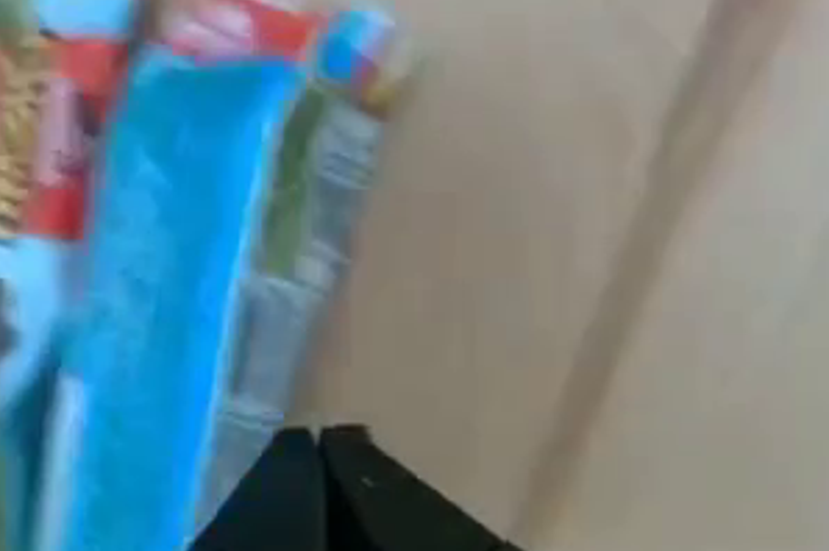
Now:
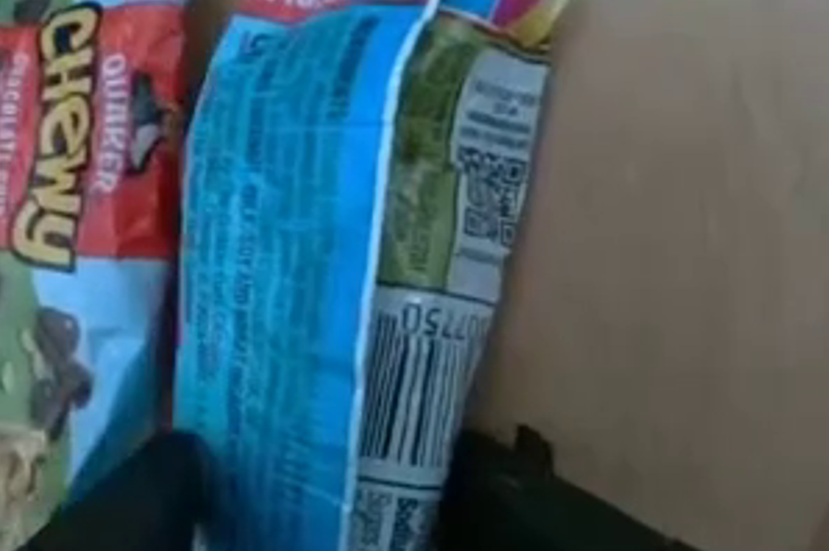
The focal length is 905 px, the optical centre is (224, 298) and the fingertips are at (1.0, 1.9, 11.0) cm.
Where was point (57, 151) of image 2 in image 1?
[9, 149]
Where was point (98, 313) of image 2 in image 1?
[30, 280]
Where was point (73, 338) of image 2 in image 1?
[5, 299]
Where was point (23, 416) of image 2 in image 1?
out of view
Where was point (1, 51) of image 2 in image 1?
out of view
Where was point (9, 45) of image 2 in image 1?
out of view
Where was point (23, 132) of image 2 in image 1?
out of view
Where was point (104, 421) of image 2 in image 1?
[27, 367]
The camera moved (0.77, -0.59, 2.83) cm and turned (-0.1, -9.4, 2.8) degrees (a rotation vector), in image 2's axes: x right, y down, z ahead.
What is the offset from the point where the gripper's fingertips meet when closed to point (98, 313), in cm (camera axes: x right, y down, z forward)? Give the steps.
Match in image 1: (30, 280)
Lens distortion: small
With the camera's turn undone = (30, 280) rotated by (0.1, 9.4, -2.8) degrees = (181, 285)
Shift in x = 181 − 98 = 83 px
Pixels from centre = 181 − 224 = -43 px
Depth = (focal length × move right − pixels from centre × move ahead) ÷ shift = (905 × 0.77 − (-43) × 2.83) ÷ 83 = (696.85 − (-121.69)) ÷ 83 = 818.54 ÷ 83 = 9.9 cm
Right of the camera = (x − centre x) × depth ÷ focal length = (98 − 224) × 9.9 ÷ 905 = -1.4 cm
Down from the camera = (y − centre y) × depth ÷ focal length = (313 − 298) × 9.9 ÷ 905 = 0.2 cm
From the fingertips = (right, down, depth) − fingertips = (-1.4, 0.2, 9.9) − (1.0, 1.9, 11.0) = (-2.4, -1.7, -1.1) cm
Between the fingers? no
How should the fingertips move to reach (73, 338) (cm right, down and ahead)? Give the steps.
Match in image 1: (5, 299)
Lens distortion: small
With the camera's turn undone = (5, 299) rotated by (0.1, 9.4, -2.8) degrees = (158, 304)
Shift in x = 158 − 73 = 85 px
Pixels from centre = 158 − 224 = -66 px
Depth = (focal length × move right − pixels from centre × move ahead) ÷ shift = (905 × 0.77 − (-66) × 2.83) ÷ 85 = (696.85 − (-186.78)) ÷ 85 = 883.63 ÷ 85 = 10.4 cm
Right of the camera = (x − centre x) × depth ÷ focal length = (73 − 224) × 10.4 ÷ 905 = -1.7 cm
Down from the camera = (y − centre y) × depth ÷ focal length = (338 − 298) × 10.4 ÷ 905 = 0.5 cm
From the fingertips = (right, down, depth) − fingertips = (-1.7, 0.5, 10.4) − (1.0, 1.9, 11.0) = (-2.7, -1.4, -0.6) cm
Between the fingers? maybe
